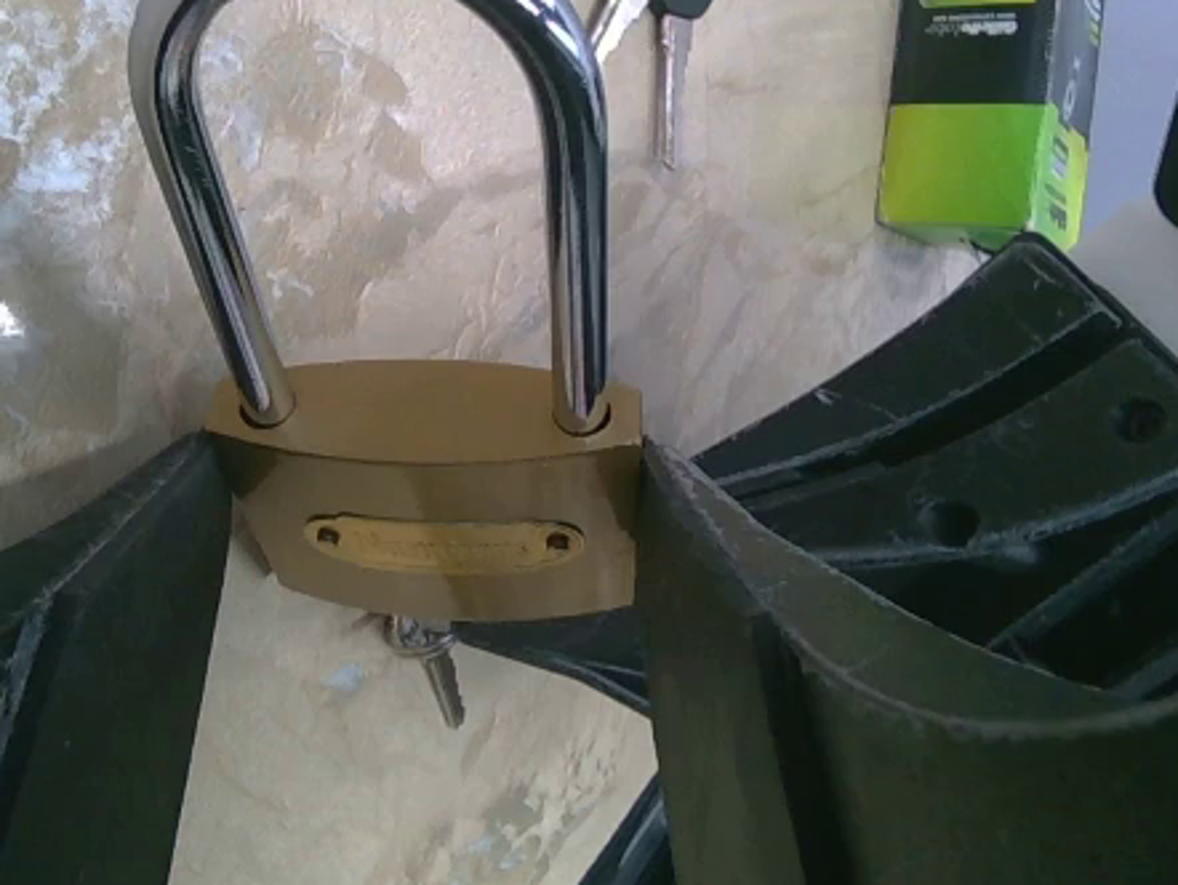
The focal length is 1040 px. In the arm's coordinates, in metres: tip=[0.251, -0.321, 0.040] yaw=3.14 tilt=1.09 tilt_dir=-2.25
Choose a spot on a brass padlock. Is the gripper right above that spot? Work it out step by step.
Brass padlock: at (406, 486)
Going straight down, the gripper lands at: (428, 465)
Gap right in the picture ≈ -0.016 m
Gap up in the picture ≈ 0.002 m
Picture right, in the arm's axes = (cos(yaw), sin(yaw)) = (cos(3.14), sin(3.14)) = (-1.000, 0.002)
Picture up, in the arm's axes = (-sin(yaw), cos(yaw)) = (-0.002, -1.000)
Move = gap right · picture right + gap up · picture up = -0.016 · (-1.000, 0.002) + 0.002 · (-0.002, -1.000) = (0.016, -0.002) m
New position = tip + move = (0.251, -0.321) + (0.016, -0.002) = (0.267, -0.323) m
Length of the move = √(0.016² + (-0.002)²) = 0.016 m
Lined up (within 0.02 m)? 0.016 < 0.02, so yes
